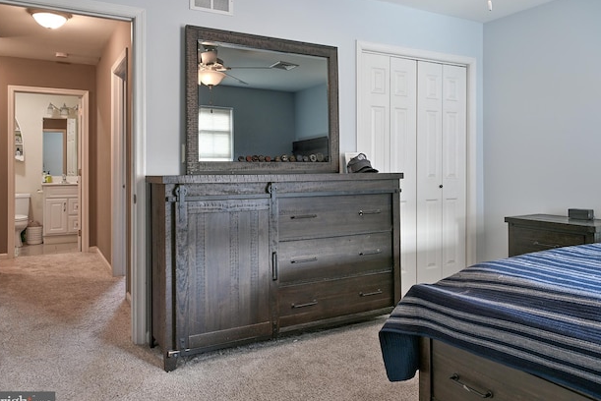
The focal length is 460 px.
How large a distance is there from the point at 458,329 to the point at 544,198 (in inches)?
111

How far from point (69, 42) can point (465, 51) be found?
14.0 ft

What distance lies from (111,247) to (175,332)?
9.47 feet

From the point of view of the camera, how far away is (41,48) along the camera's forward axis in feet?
18.1

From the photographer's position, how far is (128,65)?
3855mm

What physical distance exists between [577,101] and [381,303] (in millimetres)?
2265

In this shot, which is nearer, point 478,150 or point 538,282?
point 538,282

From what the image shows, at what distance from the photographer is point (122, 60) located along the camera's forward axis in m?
4.13

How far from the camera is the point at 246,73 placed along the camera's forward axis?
3217 mm

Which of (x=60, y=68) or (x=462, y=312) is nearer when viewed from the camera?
(x=462, y=312)

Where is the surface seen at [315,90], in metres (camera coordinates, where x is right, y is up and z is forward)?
(0.11, 0.83, 3.49)

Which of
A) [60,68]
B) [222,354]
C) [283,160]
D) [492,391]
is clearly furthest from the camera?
[60,68]

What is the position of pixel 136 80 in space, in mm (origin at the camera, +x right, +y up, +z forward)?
(-1034, 758, 2902)

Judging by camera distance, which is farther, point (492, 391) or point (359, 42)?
point (359, 42)

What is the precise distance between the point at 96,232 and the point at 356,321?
464 cm

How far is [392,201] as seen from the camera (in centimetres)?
335

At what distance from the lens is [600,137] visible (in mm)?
3535

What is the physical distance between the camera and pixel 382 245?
3.30m

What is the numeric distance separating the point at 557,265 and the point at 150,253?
7.62 ft

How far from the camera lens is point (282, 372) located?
8.26 ft

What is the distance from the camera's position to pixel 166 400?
224cm

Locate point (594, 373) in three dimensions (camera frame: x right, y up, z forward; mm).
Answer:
(779, -460, 1212)

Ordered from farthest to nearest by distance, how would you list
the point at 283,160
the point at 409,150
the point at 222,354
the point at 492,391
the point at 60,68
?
the point at 60,68
the point at 409,150
the point at 283,160
the point at 222,354
the point at 492,391
